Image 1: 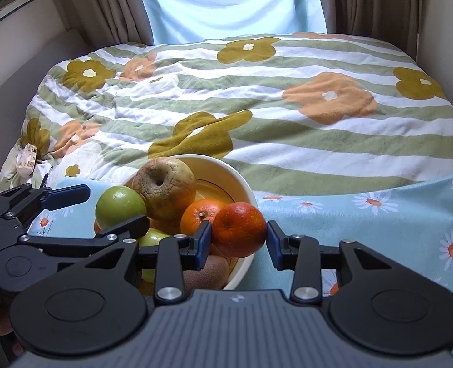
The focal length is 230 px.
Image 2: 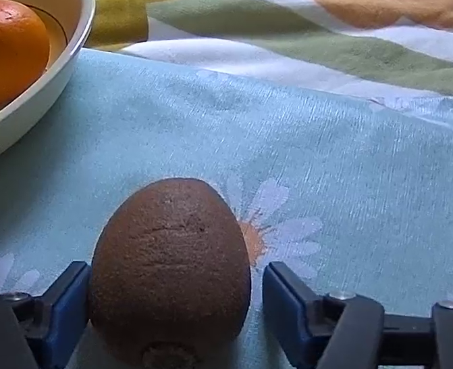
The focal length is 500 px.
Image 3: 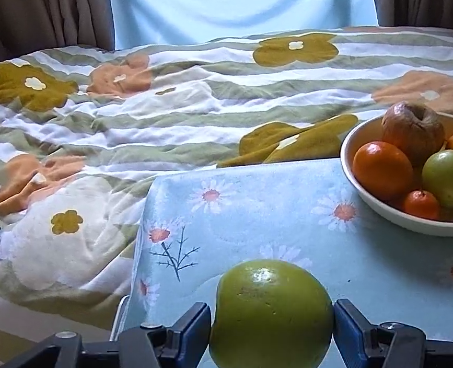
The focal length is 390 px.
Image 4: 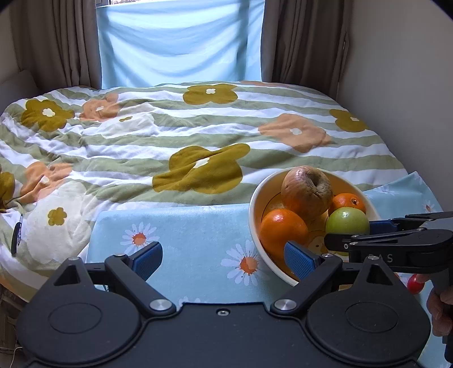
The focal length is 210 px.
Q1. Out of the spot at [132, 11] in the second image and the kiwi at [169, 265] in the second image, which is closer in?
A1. kiwi at [169, 265] in the second image

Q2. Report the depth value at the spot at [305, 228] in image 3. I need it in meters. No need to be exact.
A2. 0.36

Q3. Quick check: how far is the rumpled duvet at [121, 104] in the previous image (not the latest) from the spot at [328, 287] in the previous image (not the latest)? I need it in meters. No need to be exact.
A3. 0.95

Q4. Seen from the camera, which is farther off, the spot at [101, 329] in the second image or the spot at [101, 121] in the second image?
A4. spot at [101, 121] in the second image

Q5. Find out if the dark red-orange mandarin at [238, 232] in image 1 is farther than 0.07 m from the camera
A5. Yes

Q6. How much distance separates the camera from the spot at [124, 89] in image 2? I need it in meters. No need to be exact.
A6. 0.24

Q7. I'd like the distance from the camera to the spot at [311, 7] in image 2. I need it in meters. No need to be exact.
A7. 0.57

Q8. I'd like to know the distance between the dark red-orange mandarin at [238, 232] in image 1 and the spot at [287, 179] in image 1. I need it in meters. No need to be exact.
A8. 0.38

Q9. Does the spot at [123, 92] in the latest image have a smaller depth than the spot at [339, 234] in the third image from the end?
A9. No

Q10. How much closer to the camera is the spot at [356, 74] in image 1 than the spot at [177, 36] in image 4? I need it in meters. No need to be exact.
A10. 0.40

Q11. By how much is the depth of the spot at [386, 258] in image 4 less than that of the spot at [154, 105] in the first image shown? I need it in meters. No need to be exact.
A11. 0.69

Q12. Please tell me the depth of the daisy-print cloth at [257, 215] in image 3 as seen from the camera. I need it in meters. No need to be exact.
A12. 0.39

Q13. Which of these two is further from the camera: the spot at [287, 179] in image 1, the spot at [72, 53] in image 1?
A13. spot at [72, 53] in image 1

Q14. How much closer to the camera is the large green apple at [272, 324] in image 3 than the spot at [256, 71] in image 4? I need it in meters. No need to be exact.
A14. 1.17

